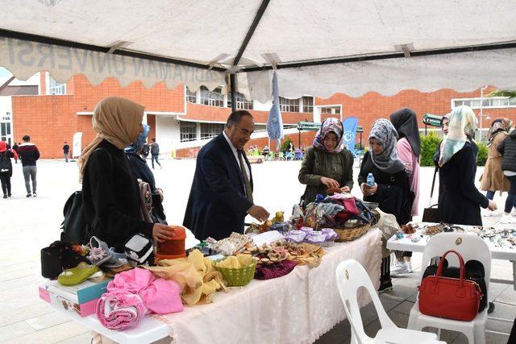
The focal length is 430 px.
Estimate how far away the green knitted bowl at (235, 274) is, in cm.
201.6
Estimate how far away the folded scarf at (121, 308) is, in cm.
163.1
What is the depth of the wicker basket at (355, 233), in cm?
292.0
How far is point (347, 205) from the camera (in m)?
3.041
